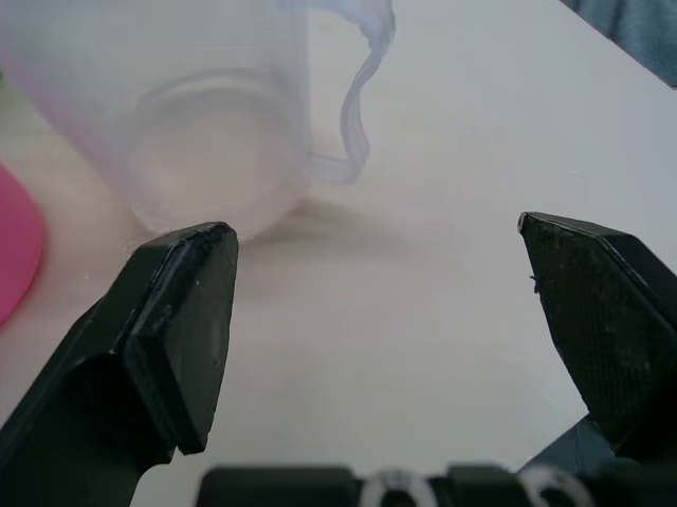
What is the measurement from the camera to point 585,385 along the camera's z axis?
0.071 m

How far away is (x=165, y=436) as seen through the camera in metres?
0.061

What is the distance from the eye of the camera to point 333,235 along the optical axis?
177 mm

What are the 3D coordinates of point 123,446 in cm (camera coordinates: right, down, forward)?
(-3.1, 2.8, 5.8)

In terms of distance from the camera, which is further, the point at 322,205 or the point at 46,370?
the point at 322,205

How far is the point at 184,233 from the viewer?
0.077 metres

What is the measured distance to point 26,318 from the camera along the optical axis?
0.166 m

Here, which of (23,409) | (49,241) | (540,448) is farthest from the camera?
(49,241)

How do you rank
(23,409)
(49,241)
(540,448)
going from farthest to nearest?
1. (49,241)
2. (540,448)
3. (23,409)

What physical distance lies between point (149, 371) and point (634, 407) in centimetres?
7.0

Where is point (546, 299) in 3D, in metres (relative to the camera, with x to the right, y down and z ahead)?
(0.043, 0.011, 0.085)

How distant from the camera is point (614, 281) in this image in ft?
0.210

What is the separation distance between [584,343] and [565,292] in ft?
0.035

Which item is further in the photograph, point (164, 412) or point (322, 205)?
point (322, 205)

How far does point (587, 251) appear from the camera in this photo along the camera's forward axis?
72 millimetres

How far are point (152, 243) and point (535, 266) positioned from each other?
3.11 inches

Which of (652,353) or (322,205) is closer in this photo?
(652,353)

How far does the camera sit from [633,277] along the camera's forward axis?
6.2cm

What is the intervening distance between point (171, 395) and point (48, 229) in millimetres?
167

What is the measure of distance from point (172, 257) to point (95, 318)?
1.4 cm

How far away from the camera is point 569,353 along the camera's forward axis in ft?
0.251

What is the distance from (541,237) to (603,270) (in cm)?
2.3

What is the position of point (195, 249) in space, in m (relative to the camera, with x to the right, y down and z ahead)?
(-0.025, 0.000, 0.071)
